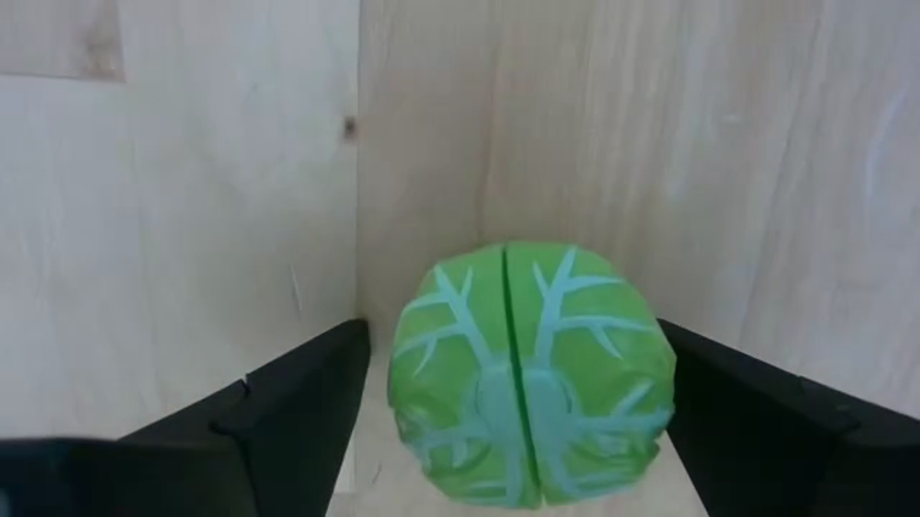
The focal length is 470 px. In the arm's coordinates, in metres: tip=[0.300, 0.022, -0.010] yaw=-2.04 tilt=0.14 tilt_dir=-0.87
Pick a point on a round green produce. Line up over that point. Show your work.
Round green produce: pixel (531, 376)
Going straight down, the gripper lands at: (506, 344)
Error right in the picture ≈ 0.000 m
Error up in the picture ≈ 0.008 m (as if seen from straight overhead; perspective puts the point's pixel below the landing spot)
Picture right, in the arm's axes = (cos(yaw), sin(yaw)) = (cos(-2.04), sin(-2.04)) = (-0.452, -0.892)
Picture up, in the arm's axes = (-sin(yaw), cos(yaw)) = (0.892, -0.452)
Move = error right · picture right + error up · picture up = 0.000 · (-0.452, -0.892) + 0.008 · (0.892, -0.452) = (0.007, -0.004) m
New position = tip + move = (0.300, 0.022) + (0.007, -0.004) = (0.307, 0.018) m
Length of the move = √(0.007² + (-0.004)²) = 0.008 m
Lined up already (within 0.02 m)? 0.008 < 0.02, so yes
